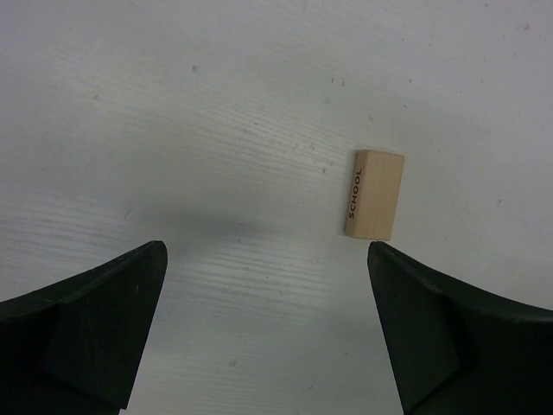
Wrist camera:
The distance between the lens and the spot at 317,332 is 24.1 cm.
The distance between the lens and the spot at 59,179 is 18.0 cm.
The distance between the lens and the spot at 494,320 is 6.2 cm.
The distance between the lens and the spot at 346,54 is 21.9 cm.
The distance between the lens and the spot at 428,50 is 23.6 cm.
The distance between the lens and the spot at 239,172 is 20.9 cm.
